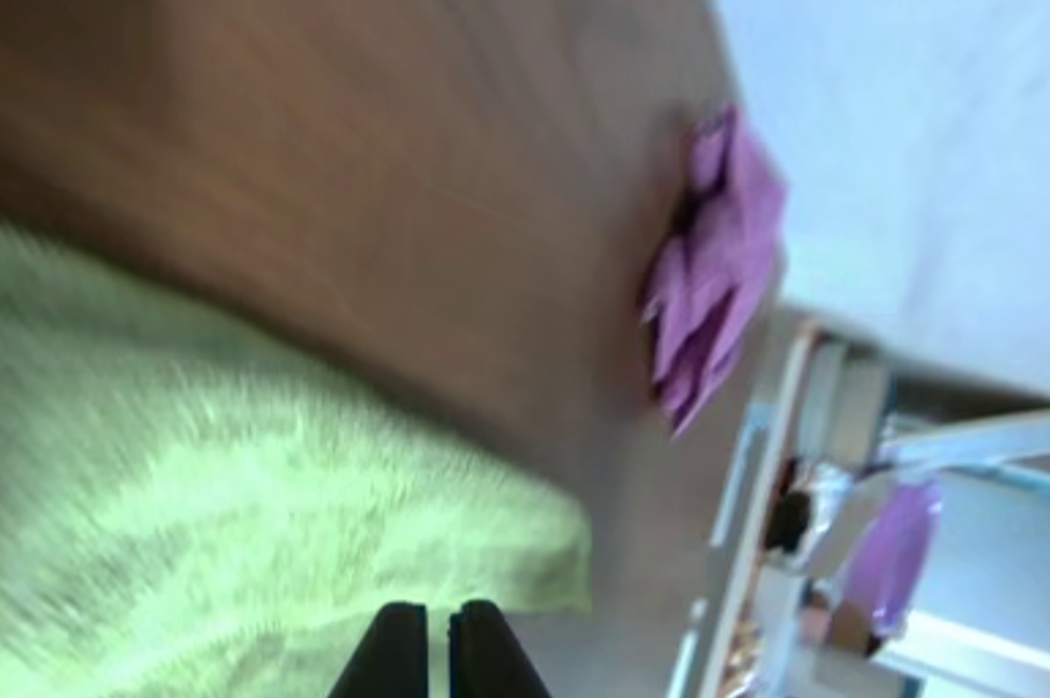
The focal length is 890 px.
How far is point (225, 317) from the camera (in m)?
0.195
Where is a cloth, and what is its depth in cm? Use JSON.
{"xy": [710, 274], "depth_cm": 48.7}
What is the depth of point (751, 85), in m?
0.626
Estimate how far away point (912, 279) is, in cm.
93.9
